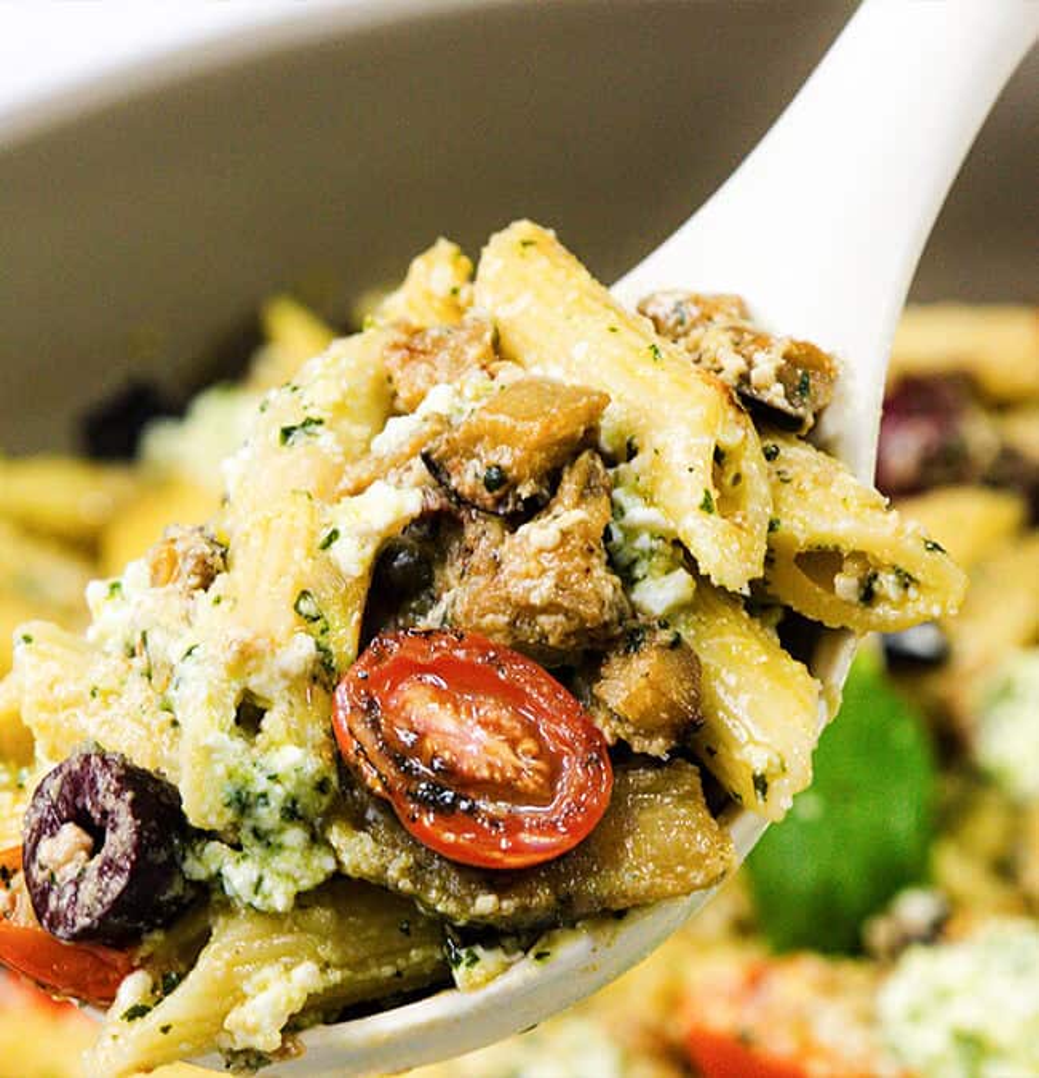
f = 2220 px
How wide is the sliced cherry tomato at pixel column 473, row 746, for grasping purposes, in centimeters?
2.0 centimeters
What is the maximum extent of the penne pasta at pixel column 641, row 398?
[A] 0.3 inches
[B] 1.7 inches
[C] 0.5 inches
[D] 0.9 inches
B
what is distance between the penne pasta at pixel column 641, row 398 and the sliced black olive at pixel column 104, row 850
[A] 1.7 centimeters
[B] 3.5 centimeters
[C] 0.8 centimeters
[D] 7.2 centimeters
D
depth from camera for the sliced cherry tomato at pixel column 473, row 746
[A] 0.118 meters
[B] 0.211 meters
B
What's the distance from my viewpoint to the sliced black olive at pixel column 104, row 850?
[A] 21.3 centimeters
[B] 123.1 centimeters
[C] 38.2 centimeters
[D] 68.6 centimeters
A
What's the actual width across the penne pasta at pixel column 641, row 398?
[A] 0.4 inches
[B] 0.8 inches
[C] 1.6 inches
A
